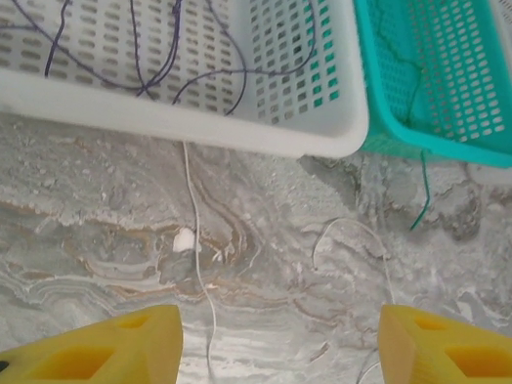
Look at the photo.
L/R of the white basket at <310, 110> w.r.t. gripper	right
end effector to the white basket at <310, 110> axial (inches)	8.3
